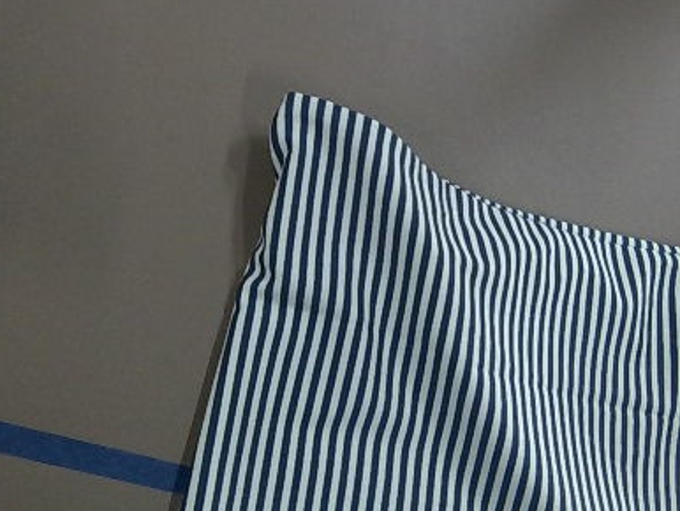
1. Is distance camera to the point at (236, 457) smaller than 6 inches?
no
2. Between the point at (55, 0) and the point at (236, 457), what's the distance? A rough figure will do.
8 inches
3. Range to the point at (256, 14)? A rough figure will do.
14 inches
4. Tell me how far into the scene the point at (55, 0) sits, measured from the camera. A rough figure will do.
13 inches
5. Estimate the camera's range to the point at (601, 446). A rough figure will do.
14 inches
